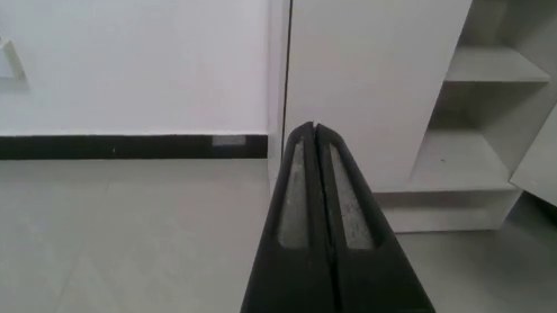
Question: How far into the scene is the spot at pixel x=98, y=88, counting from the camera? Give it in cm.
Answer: The spot at pixel x=98, y=88 sits about 87.1 centimeters away.

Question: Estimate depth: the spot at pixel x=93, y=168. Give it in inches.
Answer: 37.4 inches, roughly.

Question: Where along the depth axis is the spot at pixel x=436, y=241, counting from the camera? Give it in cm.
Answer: The depth is 88.4 centimeters.

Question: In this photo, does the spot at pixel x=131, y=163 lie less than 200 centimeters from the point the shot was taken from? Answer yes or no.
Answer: Yes

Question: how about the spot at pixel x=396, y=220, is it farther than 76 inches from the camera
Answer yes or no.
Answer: No

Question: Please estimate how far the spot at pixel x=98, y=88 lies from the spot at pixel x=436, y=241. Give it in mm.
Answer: It comes to 888 millimeters.

